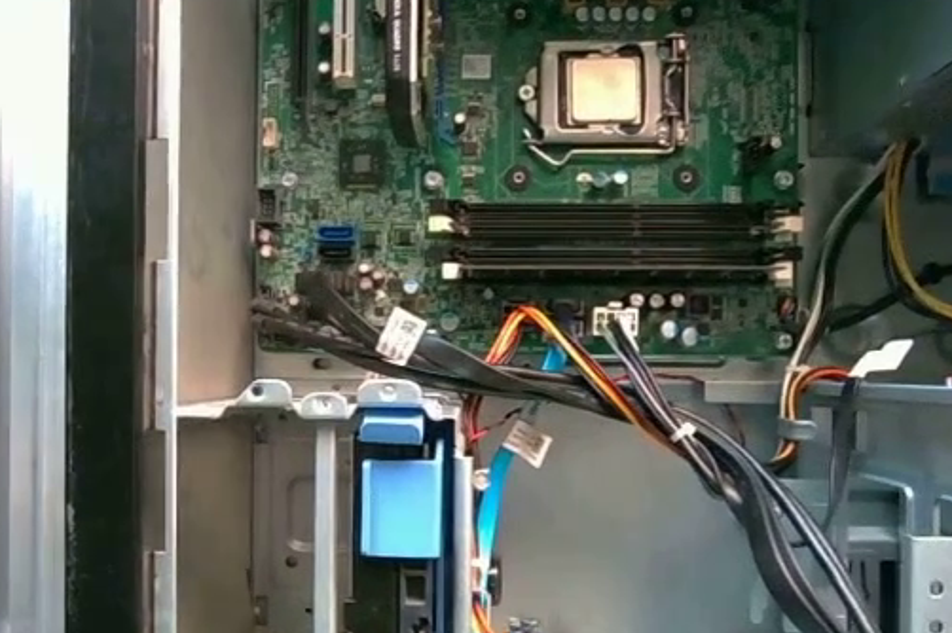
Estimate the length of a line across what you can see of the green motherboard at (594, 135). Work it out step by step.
True span ≈ 24.2 cm
Opposite edges: (260, 135), (797, 135)
Span in the image = 797 − 260 = 537 px
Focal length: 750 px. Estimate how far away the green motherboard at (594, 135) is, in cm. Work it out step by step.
Distance from the camera = focal length × true span ÷ span in the image = 750 × 24.2 ÷ 537 = 33.8 cm
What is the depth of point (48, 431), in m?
0.368
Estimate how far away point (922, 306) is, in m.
0.298
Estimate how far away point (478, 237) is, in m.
0.331
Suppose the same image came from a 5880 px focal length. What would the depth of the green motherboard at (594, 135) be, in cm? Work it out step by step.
Distance from the camera = focal length × true span ÷ span in the image = 5880 × 24.2 ÷ 537 = 265.0 cm
